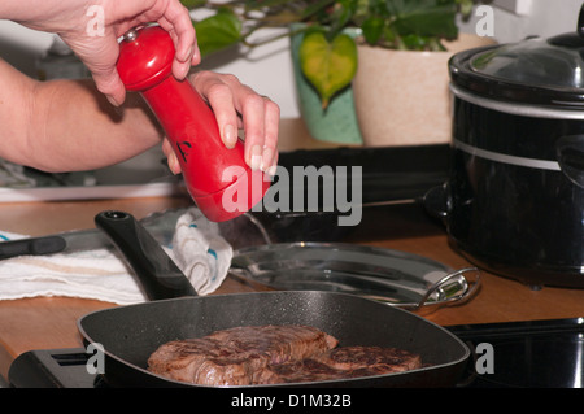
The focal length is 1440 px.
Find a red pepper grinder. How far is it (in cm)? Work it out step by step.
Location: (190, 127)
Endpoints: (130, 31), (242, 213)
Apparent span = sqrt((242 - 130)^2 + (213 - 31)^2) = 214 px
True span ≈ 15.5 cm
Depth = focal length * true span / apparent span = 1440 * 15.5 / 214 = 104.3 cm
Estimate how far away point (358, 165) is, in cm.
143.1
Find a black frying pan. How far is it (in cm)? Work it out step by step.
Location: (249, 309)
Endpoints: (86, 317), (467, 348)
Apparent span = sqrt((467 - 86)^2 + (348 - 317)^2) = 382 px
True span ≈ 29.7 cm
Depth = focal length * true span / apparent span = 1440 * 29.7 / 382 = 112.0 cm
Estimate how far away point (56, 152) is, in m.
1.332
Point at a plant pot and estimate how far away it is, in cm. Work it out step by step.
Location: (406, 94)
Endpoints: (361, 131), (479, 36)
Apparent span = sqrt((479 - 361)^2 + (131 - 36)^2) = 151 px
True span ≈ 16.9 cm
Depth = focal length * true span / apparent span = 1440 * 16.9 / 151 = 161.2 cm
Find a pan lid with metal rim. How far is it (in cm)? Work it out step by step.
Location: (354, 271)
Endpoints: (232, 258), (476, 287)
Apparent span = sqrt((476 - 232)^2 + (287 - 258)^2) = 246 px
True span ≈ 22.0 cm
Depth = focal length * true span / apparent span = 1440 * 22.0 / 246 = 128.8 cm
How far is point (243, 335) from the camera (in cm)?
109.0
